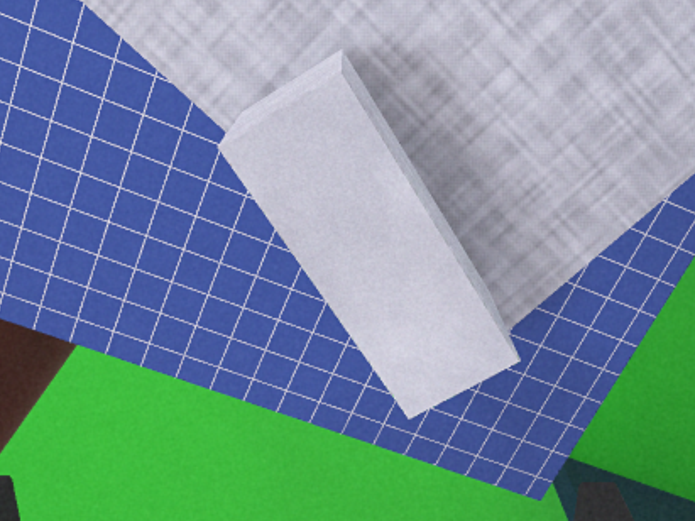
Operator: What's the distance to the block at (369, 235) from the camera position? Reply in plain English.
Robot: 222 millimetres, roughly.
Operator: Give the depth of the spot at (531, 68) relative to the camera. Reply in plain English.
Robot: About 257 millimetres from the camera.
Operator: Would you say the spot at (508, 432) sits under 150 millimetres away from the camera? Write 1 for yes and 0 for no.
Robot: 0
Operator: Is the spot at (650, 482) less than 600 millimetres away from where the picture was taken? Write 1 for yes and 0 for no.
Robot: 0
Operator: Judging by depth only, is the spot at (251, 151) nearer to the viewer than the spot at (614, 46)? Write 1 for yes and 0 for no.
Robot: 1
Operator: The spot at (197, 271) and the spot at (643, 459): which of them is farther from the lens? Reply in plain English.
Robot: The spot at (643, 459) is more distant.
